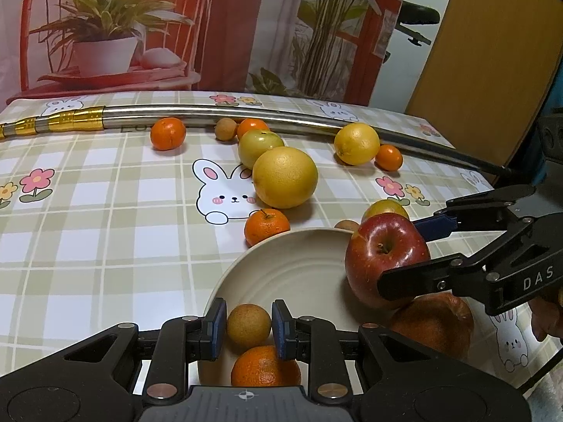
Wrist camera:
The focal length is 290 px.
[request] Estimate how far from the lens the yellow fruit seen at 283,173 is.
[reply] Approximately 23.2 centimetres.
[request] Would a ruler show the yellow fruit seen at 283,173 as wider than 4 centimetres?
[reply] Yes.
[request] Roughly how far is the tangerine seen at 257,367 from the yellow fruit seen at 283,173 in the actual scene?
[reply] approx 15.6 centimetres
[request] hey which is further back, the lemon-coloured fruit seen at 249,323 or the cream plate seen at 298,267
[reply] The cream plate, it's more distant.
